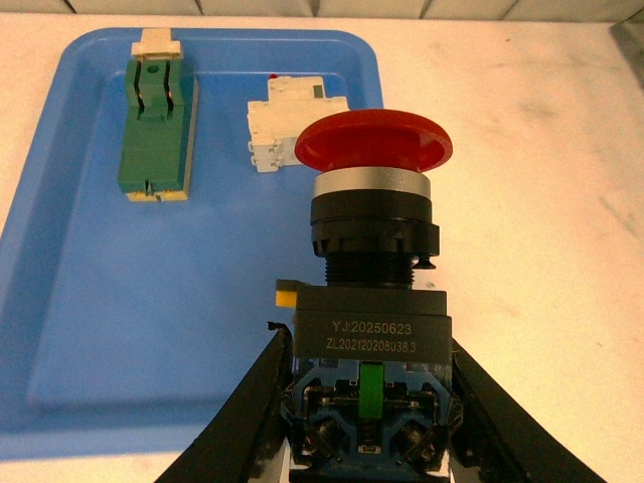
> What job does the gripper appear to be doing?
It seems to be picking up or placing electrical parts, holding one by a blue tray.
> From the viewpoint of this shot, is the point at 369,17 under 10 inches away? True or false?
false
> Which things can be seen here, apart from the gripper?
A blue tray, a green-and-cream component, a white component and a red-topped push button
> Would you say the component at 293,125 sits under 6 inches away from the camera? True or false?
false
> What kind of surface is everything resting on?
A pale, marble-look tabletop
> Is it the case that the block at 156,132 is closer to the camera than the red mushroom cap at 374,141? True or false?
false
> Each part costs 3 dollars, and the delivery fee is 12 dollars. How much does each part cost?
Each part costs 3 dollars.
